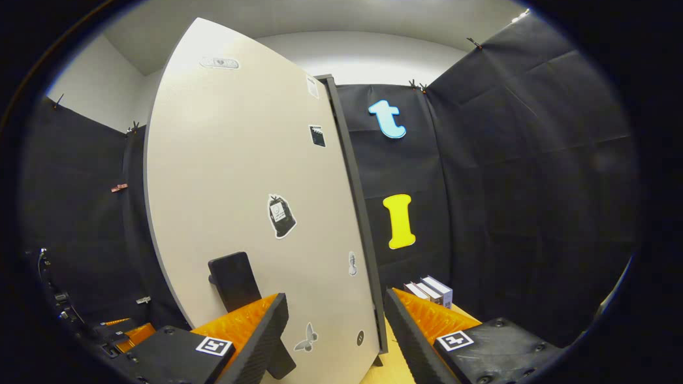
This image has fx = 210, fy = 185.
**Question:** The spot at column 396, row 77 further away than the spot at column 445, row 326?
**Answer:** yep

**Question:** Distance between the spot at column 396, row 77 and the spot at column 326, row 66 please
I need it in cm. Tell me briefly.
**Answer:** About 47.9cm.

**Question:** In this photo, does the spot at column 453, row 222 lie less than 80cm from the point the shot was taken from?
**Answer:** nope

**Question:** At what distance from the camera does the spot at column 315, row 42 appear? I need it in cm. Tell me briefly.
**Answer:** 115.0cm.

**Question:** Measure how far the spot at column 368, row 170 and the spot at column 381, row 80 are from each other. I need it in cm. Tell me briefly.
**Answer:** Straight line: 74.0cm.

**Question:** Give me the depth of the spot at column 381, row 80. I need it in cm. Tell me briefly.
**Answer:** 119.1cm from the camera.

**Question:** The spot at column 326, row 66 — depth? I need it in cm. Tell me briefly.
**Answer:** The camera is 112.8cm from the spot at column 326, row 66.

